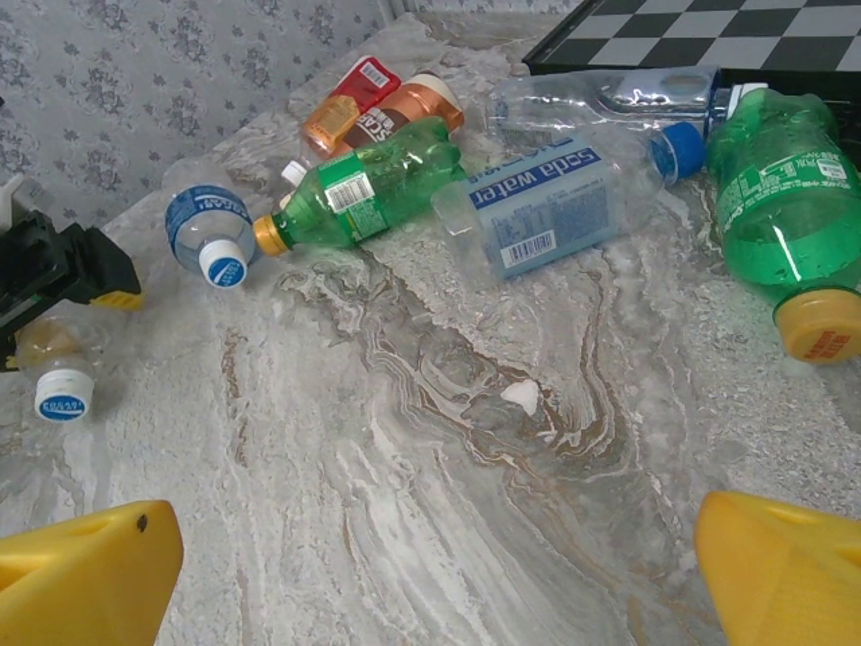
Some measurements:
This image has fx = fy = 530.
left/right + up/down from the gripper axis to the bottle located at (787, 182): 159 millimeters right and 30 millimeters up
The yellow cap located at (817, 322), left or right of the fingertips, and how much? 153 millimeters right
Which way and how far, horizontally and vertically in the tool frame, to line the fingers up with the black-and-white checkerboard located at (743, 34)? 215 millimeters right and 100 millimeters up
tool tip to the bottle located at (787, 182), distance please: 233 millimeters
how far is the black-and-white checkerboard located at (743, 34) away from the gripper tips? 414 millimeters
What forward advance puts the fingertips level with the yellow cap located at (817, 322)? 118 millimeters
